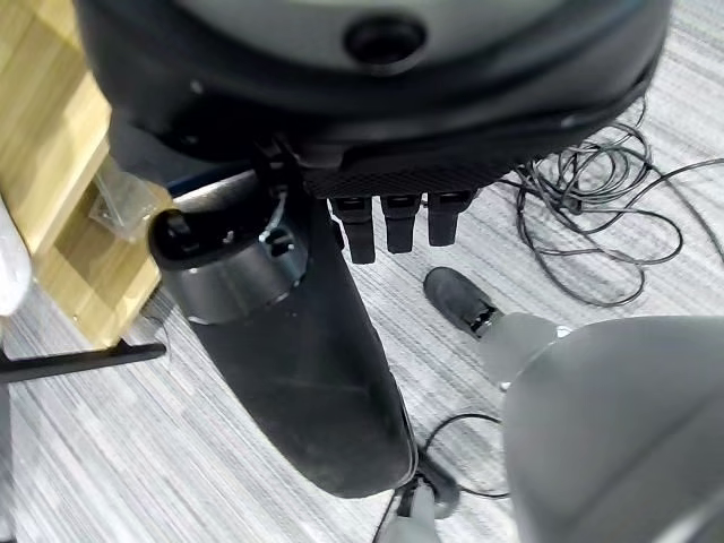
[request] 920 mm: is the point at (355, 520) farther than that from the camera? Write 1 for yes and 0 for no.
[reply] 0
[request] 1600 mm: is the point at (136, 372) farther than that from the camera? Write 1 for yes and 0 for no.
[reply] 0
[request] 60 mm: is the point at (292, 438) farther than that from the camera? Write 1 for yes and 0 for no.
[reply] 1
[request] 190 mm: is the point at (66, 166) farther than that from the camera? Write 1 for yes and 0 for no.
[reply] 1
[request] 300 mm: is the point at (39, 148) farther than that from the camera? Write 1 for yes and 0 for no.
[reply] 1
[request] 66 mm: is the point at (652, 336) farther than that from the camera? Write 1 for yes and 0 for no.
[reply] 1
